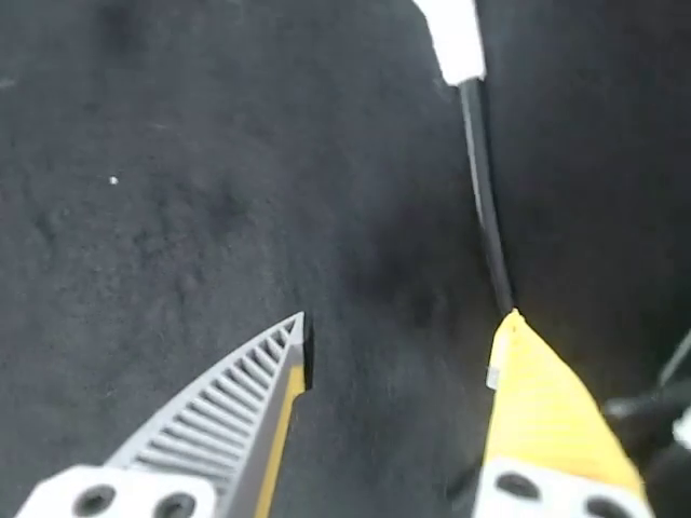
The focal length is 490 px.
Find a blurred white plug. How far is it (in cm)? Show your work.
Location: (454, 38)
Endpoints: (432, 43), (479, 31)
Span in pixels = √((479 − 432)² + (43 − 31)²) = 49 px
True span ≈ 1.1 cm
Depth = focal length × true span / span in pixels = 490 × 1.1 / 49 = 11.0 cm
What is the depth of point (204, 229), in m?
0.144
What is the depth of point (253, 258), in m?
0.143
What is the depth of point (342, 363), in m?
0.143
